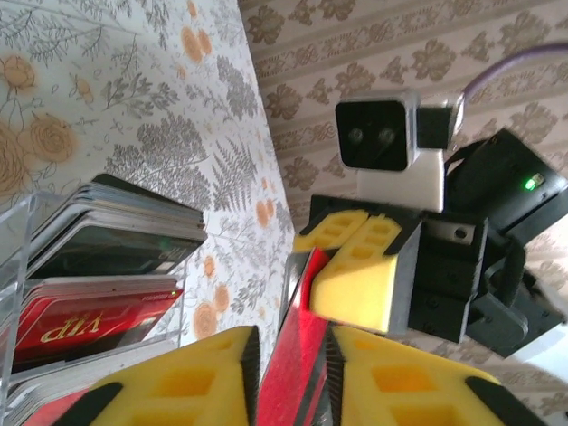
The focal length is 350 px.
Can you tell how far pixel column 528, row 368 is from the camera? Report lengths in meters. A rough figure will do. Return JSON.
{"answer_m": 0.69}
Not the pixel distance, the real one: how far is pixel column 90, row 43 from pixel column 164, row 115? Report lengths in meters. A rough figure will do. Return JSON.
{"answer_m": 0.08}
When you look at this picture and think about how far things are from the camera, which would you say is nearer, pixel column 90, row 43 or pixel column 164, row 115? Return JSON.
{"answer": "pixel column 90, row 43"}
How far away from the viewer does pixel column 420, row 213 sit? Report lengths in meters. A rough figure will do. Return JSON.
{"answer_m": 0.19}
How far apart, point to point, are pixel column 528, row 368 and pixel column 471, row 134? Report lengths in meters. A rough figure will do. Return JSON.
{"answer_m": 0.48}
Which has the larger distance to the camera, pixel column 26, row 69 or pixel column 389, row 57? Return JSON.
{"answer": "pixel column 389, row 57"}
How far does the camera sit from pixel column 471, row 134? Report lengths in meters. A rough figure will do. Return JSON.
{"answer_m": 0.61}
